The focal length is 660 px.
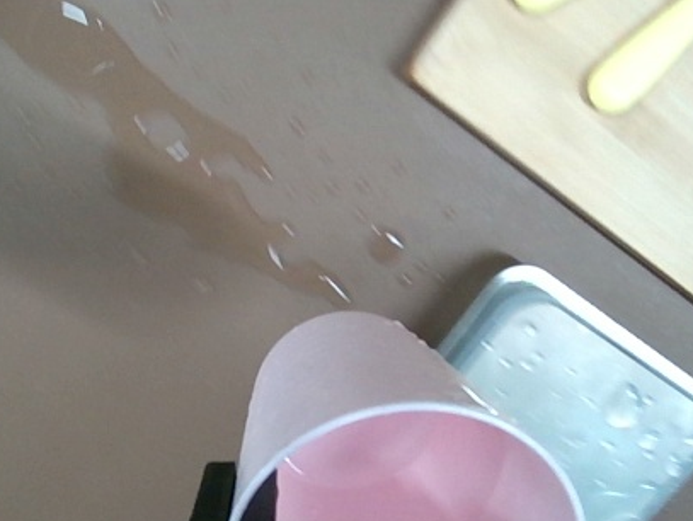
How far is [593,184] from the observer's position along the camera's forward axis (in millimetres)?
326

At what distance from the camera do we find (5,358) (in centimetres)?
32.0

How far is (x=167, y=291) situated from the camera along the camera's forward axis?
32.4 centimetres

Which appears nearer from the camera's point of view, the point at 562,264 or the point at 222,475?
the point at 222,475

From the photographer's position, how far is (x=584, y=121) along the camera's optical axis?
316mm

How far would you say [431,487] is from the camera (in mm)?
201

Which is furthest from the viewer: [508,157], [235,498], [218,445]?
[218,445]

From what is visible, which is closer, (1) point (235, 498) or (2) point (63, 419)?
(1) point (235, 498)

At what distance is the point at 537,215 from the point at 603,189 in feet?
0.11

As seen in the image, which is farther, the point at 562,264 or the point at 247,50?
the point at 562,264

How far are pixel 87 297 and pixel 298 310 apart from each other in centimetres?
10.6

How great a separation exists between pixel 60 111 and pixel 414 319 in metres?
0.20

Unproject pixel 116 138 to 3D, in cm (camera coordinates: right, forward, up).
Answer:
(-10.7, 30.1, 5.7)

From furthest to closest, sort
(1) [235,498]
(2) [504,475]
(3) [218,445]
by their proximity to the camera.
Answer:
(3) [218,445], (2) [504,475], (1) [235,498]

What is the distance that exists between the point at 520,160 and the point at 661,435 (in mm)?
155

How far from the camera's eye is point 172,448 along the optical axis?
34.6cm

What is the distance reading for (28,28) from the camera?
282 mm

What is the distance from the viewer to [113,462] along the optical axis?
343mm

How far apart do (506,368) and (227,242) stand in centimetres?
14.6

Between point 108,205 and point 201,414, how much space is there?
0.12m

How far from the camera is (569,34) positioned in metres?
0.30

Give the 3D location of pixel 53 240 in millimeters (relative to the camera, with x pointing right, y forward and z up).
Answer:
(-142, 308, 10)

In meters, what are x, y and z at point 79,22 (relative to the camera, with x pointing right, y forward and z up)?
(-0.119, 0.285, 0.106)
